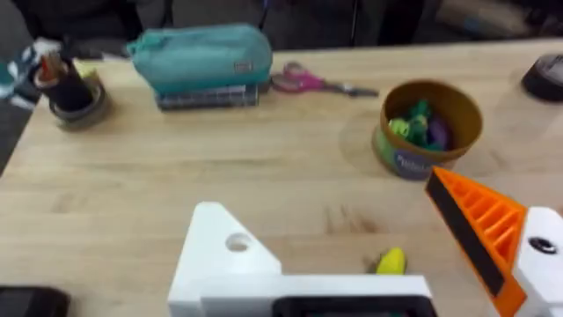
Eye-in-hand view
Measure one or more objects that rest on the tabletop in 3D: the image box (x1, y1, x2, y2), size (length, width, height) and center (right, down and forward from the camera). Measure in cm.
1. brown round container: [373, 80, 482, 180]; [14.0, 13.6, 9.1]; [21.7, -3.5, 50.0] cm
2. black plastic object: [155, 85, 264, 111]; [19.2, 2.8, 2.9]; [-13.3, -10.6, 59.5] cm

